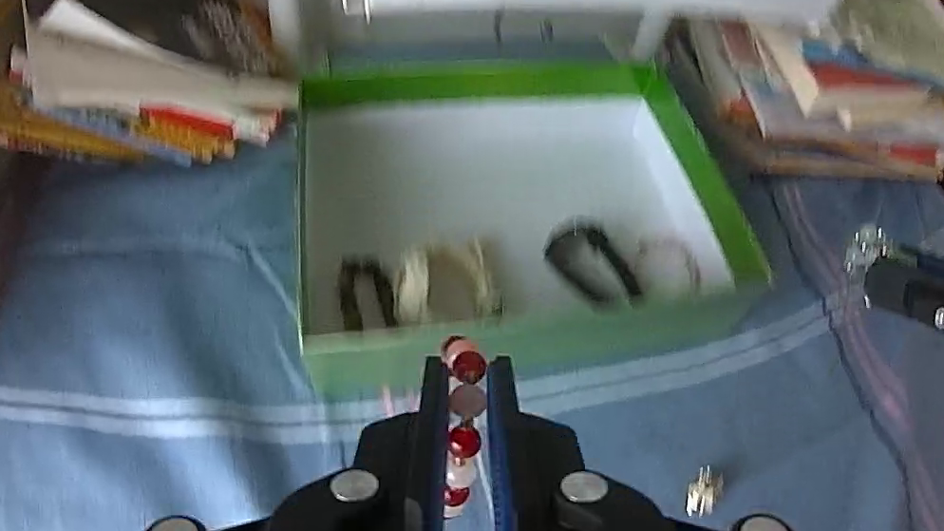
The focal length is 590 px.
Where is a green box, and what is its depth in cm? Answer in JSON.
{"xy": [608, 134], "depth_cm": 47.6}
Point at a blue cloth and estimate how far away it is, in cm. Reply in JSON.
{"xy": [133, 387], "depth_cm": 31.2}
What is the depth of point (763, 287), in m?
0.321
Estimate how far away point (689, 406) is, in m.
0.346
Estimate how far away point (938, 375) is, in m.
0.363
